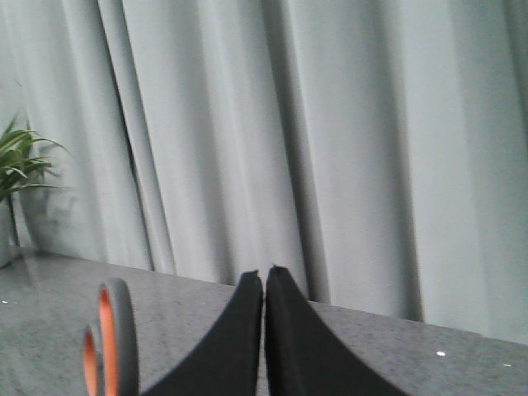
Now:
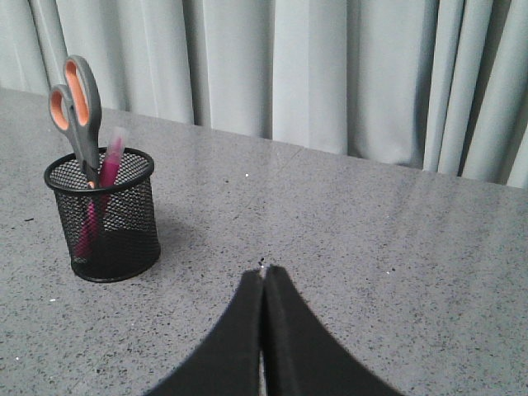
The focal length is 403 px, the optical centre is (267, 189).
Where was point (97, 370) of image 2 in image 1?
out of view
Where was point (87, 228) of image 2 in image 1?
out of view
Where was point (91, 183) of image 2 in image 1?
out of view
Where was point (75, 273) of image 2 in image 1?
out of view
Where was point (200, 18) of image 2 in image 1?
[310, 172]
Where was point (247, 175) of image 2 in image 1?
out of view
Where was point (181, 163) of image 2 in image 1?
hidden
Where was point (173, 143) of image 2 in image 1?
hidden
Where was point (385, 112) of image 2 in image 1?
out of view
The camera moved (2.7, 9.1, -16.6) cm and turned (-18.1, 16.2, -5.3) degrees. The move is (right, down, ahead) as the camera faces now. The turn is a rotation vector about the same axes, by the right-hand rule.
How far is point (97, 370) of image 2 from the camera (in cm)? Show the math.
Match in image 1: out of view, so can't triangulate
Depth ≈ 28.3 cm
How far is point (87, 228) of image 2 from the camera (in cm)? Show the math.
Match in image 1: out of view, so can't triangulate
Depth ≈ 33.2 cm
